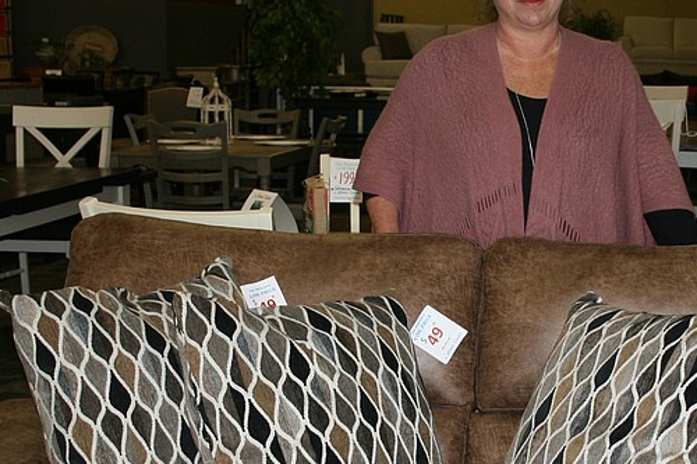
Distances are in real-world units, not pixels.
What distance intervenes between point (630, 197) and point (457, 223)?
16.3 inches

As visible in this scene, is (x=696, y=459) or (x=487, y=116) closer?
(x=696, y=459)

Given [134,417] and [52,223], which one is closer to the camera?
[134,417]

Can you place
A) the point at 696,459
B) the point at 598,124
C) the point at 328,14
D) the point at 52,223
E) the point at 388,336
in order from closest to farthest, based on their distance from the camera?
the point at 696,459 < the point at 388,336 < the point at 598,124 < the point at 52,223 < the point at 328,14

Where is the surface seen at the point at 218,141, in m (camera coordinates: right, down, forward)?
(-0.65, -0.46, 6.32)

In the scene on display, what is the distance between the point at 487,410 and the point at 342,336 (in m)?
0.34

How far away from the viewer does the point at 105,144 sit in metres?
5.51

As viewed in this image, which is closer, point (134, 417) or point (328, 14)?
point (134, 417)

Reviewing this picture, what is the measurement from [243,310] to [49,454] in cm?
39

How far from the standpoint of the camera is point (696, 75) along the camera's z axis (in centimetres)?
1234

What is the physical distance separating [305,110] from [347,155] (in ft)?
4.15

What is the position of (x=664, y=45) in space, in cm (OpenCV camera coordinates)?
(335, -199, 1276)

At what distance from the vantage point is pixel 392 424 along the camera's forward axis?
1992 millimetres

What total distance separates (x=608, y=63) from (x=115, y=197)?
2.99 metres

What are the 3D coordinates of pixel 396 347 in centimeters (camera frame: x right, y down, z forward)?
(8, 20, 210)

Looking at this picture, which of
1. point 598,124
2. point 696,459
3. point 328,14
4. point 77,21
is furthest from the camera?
point 77,21

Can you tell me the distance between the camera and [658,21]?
1278 cm

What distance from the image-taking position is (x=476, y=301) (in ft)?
7.34

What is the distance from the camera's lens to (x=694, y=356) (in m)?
1.80

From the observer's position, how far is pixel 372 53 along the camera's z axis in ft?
41.8

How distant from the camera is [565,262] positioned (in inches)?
86.2

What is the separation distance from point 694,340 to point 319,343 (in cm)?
60

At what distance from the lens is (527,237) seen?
2347 mm
